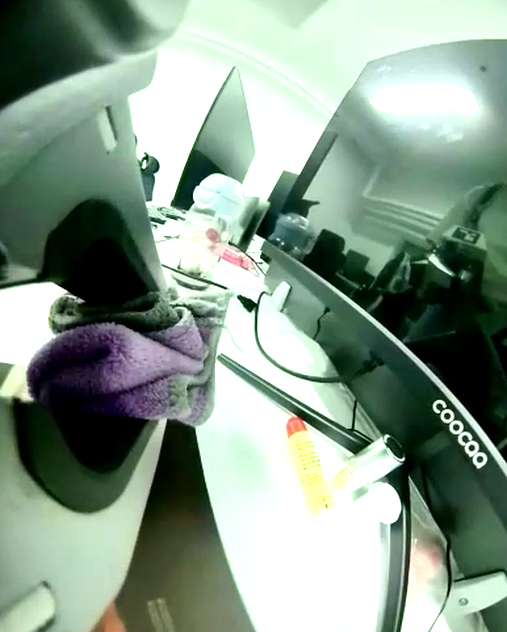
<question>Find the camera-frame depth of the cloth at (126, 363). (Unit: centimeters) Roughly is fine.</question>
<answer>approximately 7 centimetres</answer>
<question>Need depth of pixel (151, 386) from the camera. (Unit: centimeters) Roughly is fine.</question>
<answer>approximately 7 centimetres</answer>
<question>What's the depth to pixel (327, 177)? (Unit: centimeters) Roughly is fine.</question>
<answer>approximately 21 centimetres</answer>
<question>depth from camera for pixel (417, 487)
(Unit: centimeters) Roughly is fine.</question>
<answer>approximately 12 centimetres</answer>
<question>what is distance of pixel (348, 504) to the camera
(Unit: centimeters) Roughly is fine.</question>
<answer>approximately 10 centimetres</answer>
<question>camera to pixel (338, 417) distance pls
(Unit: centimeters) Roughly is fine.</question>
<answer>approximately 20 centimetres</answer>
